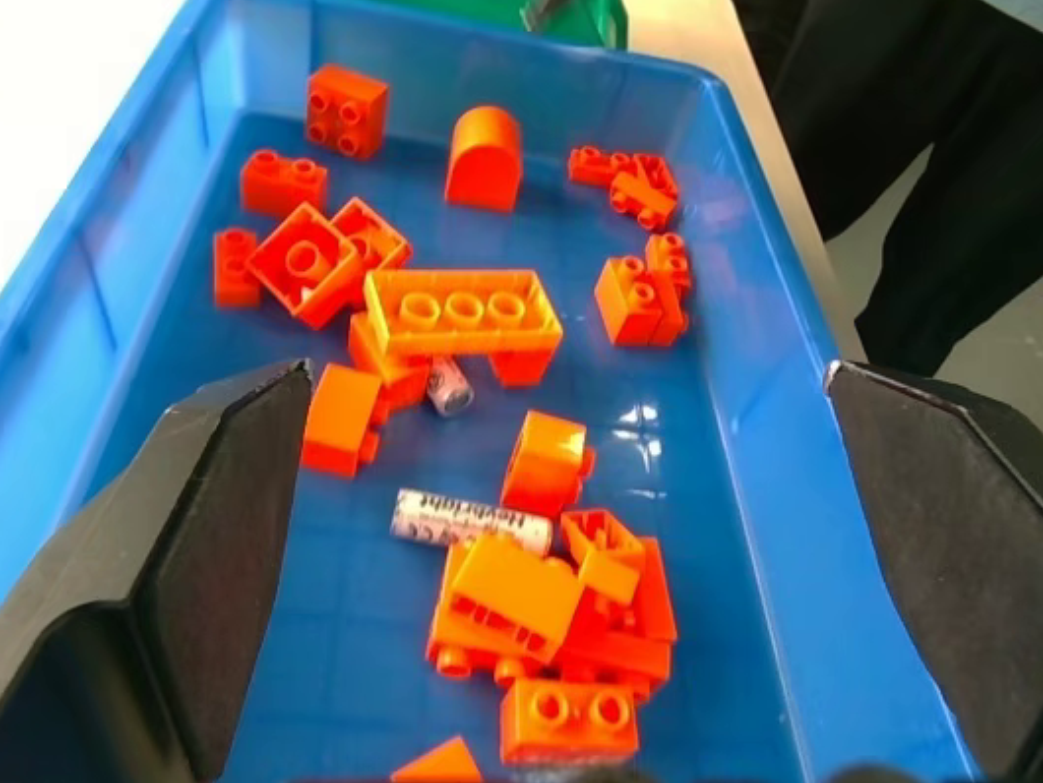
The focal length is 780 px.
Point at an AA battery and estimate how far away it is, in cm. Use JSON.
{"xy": [431, 518], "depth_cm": 21.4}
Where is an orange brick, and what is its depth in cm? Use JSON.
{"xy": [553, 721], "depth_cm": 17.7}
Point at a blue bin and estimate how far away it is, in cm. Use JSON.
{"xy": [803, 681], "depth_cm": 20.9}
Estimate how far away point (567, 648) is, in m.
0.19
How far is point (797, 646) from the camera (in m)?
0.21
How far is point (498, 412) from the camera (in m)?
0.26
